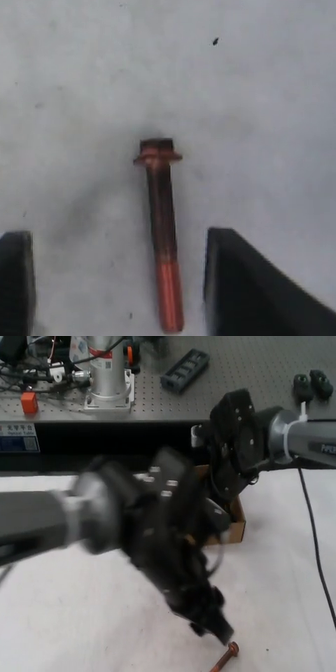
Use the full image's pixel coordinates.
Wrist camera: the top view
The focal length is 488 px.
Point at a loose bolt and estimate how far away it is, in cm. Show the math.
Position in the image: (160, 229)
Edges: (157, 138), (160, 324)
Size in the image = √((160 - 157)² + (324 - 138)²) = 186 px
Actual size ≈ 7.5 cm
Distance from the camera = focal length × actual size / size in the image = 488 × 7.5 / 186 = 19.7 cm
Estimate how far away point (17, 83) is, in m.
0.208
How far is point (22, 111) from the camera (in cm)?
20.7
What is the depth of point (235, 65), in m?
0.229
